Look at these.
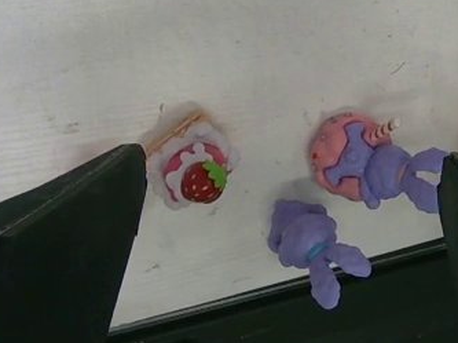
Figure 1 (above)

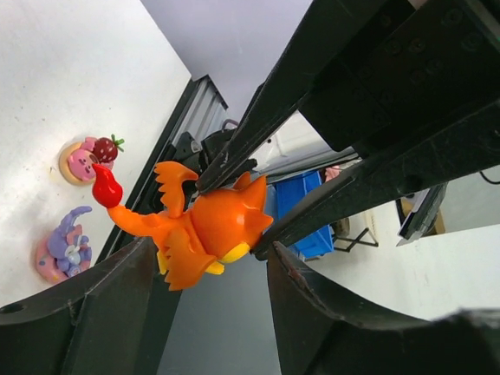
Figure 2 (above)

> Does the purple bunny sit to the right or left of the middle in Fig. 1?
right
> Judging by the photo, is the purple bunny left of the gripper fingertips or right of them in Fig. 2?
left
